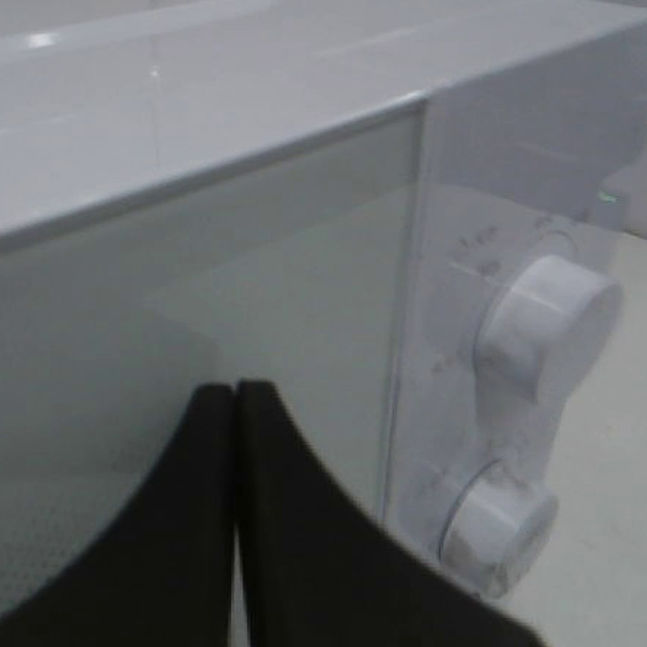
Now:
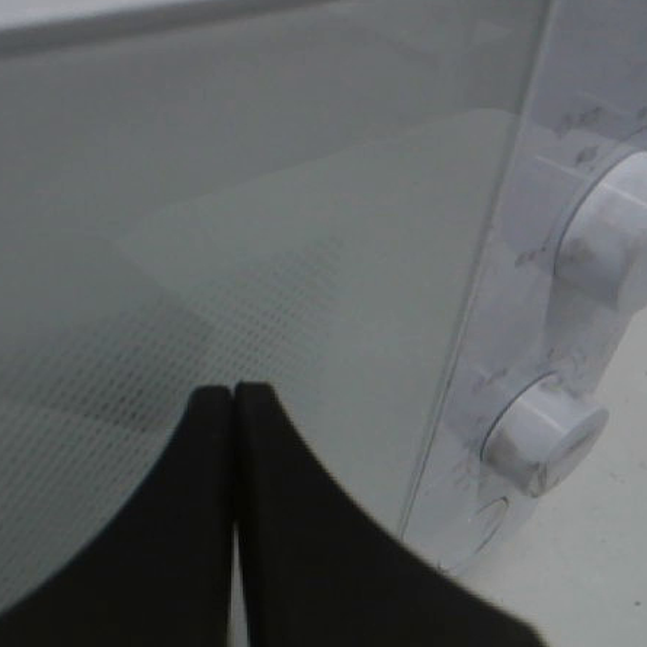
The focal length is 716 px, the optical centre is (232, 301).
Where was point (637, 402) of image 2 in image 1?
[607, 465]
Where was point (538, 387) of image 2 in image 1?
[485, 479]
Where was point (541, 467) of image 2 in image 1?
[498, 568]
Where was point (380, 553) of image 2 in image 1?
on the gripper
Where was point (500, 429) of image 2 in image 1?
[454, 530]
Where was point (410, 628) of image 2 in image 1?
on the gripper
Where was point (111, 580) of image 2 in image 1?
on the gripper
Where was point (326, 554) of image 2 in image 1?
on the gripper
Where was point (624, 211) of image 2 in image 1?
[531, 313]
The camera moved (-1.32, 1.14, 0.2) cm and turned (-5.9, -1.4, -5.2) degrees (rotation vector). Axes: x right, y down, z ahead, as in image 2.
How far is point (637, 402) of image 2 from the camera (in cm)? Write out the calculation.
In image 1: (607, 465)
Lens distortion: small
Corrected for the turn = (607, 465) rotated by (5.9, 1.4, 5.2) degrees = (609, 424)
Shift in x = 609 - 637 = -28 px
Pixels from centre = 609 - 232 = 377 px
Depth = (focal length * move right - pixels from centre * move ahead) / shift = (716 * (-1.32) - 377 * 0.2) / (-28) = (-945.12 - 75.4) / (-28) = -1020.52 / (-28) = 36.4 cm
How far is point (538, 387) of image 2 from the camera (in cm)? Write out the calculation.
In image 1: (485, 479)
Lens distortion: small
Corrected for the turn = (485, 479) rotated by (5.9, 1.4, 5.2) degrees = (485, 426)
Shift in x = 485 - 538 = -53 px
Pixels from centre = 485 - 232 = 253 px
Depth = (focal length * move right - pixels from centre * move ahead) / shift = (716 * (-1.32) - 253 * 0.2) / (-53) = (-945.12 - 50.6) / (-53) = -995.72 / (-53) = 18.8 cm
